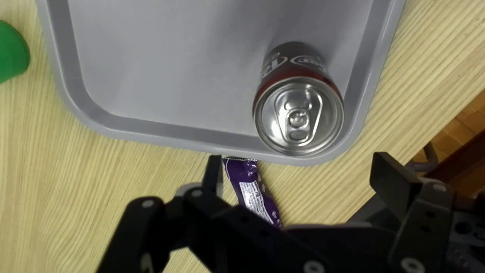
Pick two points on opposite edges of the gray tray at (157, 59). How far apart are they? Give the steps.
Real size ≈ 30.5 cm
Edges: (57, 82), (377, 82)
Size in pixels = 377 - 57 = 320 px
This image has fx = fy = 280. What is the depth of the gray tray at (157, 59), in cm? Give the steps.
Distance = focal length · real size / size in pixels = 280 · 30.5 / 320 = 26.7 cm
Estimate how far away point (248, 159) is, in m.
0.298
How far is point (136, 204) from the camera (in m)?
0.106
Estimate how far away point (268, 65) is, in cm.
20.4
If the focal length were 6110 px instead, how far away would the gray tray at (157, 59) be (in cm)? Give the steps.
Distance = focal length · real size / size in pixels = 6110 · 30.5 / 320 = 582.4 cm
